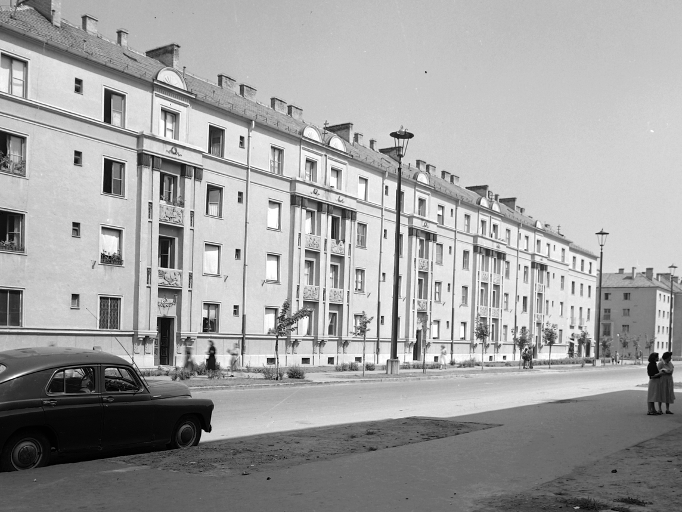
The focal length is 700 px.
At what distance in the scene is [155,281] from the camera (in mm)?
31976

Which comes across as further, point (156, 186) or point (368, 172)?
point (368, 172)

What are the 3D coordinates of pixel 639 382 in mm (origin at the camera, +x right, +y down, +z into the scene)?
(14756, 6270, 34520)

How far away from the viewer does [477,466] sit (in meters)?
9.68

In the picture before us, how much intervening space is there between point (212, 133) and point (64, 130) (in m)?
8.77

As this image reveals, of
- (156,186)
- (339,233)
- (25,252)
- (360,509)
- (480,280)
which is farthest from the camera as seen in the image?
(480,280)

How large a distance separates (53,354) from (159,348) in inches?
944

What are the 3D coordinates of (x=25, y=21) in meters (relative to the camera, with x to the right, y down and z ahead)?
(-12.85, -9.54, 28.65)

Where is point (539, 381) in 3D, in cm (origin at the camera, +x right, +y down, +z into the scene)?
(992, 624, 3481)

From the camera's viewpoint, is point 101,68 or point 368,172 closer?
point 101,68

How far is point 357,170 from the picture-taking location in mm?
47279

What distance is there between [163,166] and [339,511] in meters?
28.0

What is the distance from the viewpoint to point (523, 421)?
15576 millimetres

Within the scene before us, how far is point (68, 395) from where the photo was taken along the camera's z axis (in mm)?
9038

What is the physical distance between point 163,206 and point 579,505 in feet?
91.5

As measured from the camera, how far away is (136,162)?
31.7 m

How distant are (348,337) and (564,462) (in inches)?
1370

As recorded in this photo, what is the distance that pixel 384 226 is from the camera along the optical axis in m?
49.7

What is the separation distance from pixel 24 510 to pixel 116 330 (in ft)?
80.5

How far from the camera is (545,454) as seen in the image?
36.3 ft

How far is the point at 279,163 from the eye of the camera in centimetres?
4031

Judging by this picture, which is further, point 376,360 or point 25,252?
point 376,360

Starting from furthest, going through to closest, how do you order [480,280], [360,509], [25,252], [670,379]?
[480,280] > [25,252] > [670,379] > [360,509]
